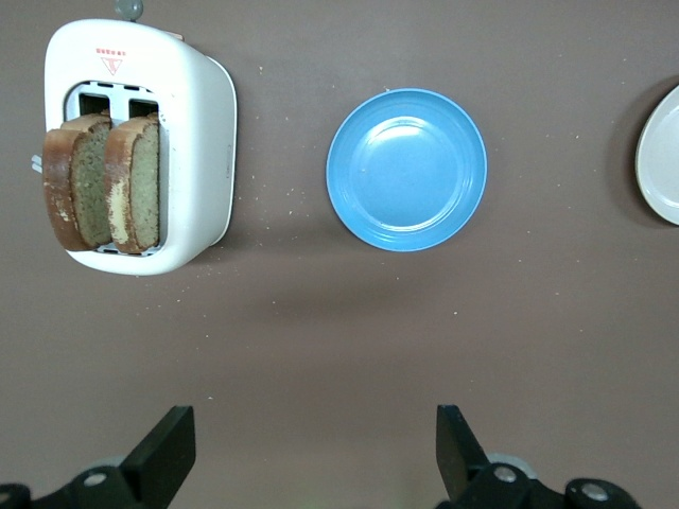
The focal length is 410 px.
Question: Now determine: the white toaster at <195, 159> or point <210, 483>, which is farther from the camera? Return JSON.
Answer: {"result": "point <210, 483>"}

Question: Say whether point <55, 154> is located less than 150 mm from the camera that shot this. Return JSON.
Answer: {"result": false}

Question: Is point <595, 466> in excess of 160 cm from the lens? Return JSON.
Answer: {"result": false}

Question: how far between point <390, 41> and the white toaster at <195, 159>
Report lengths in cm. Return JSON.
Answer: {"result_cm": 28.0}

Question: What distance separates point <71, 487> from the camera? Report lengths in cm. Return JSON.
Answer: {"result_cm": 10.1}

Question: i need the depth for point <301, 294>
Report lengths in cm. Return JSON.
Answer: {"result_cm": 57.0}

